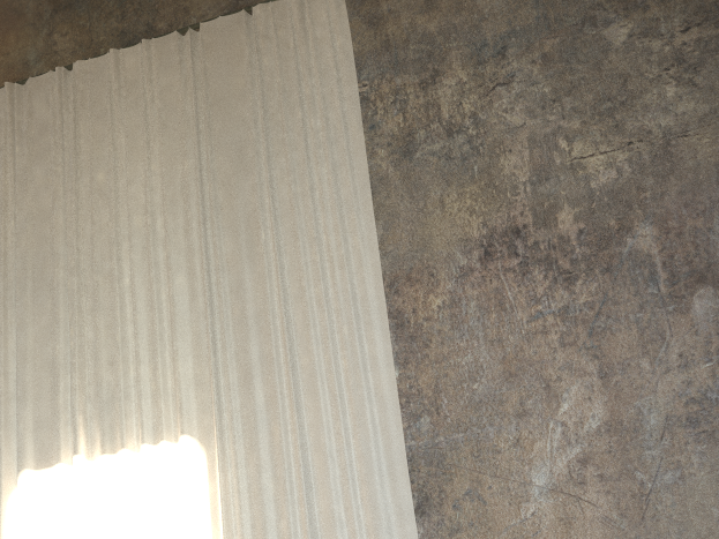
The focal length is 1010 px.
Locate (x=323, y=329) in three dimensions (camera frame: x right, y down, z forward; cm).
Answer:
(-30, 51, 871)

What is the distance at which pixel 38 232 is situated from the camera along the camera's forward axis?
10.2 meters

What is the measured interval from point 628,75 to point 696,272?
1945 millimetres

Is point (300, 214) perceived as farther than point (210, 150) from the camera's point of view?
No

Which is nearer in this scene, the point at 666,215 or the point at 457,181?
the point at 666,215

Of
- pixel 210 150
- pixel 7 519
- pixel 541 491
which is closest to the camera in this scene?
pixel 541 491

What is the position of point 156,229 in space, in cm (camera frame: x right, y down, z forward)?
(-189, -36, 972)

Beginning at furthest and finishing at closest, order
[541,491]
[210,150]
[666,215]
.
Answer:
[210,150], [666,215], [541,491]

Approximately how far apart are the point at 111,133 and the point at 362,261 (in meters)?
3.10

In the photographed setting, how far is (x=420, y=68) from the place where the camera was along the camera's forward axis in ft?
31.9

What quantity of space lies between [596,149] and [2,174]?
19.2 feet

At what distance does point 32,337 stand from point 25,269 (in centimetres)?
72

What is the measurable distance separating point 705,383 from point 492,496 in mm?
1856

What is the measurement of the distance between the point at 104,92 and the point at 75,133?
19.7 inches

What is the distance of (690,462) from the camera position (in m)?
7.44

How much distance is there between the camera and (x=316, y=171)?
9422mm

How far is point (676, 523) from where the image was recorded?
7281mm

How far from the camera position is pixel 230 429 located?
339 inches

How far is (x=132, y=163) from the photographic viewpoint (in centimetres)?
1011

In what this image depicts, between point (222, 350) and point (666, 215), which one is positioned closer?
point (666, 215)

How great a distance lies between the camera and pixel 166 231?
9.62 m

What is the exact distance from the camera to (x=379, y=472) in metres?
8.00

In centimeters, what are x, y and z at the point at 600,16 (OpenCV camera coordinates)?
(213, -219, 934)
